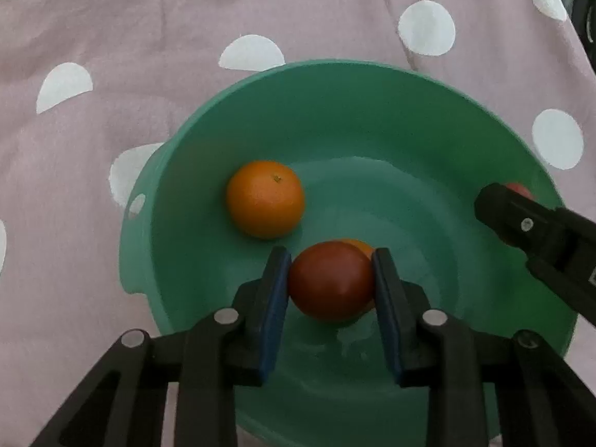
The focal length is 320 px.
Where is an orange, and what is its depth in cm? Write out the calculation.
Location: (266, 195)
Edge pixels: (225, 200), (304, 200)
Span in pixels = 304 − 225 = 79 px
Physical span ≈ 4.4 cm
Distance from the camera = focal length × physical span / span in pixels = 320 × 4.4 / 79 = 17.8 cm
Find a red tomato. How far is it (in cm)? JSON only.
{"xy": [332, 276], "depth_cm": 10.1}
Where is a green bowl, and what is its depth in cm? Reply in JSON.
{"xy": [391, 155], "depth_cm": 22.3}
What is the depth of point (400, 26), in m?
0.32
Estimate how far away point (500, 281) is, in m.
0.17
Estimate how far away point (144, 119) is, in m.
0.20
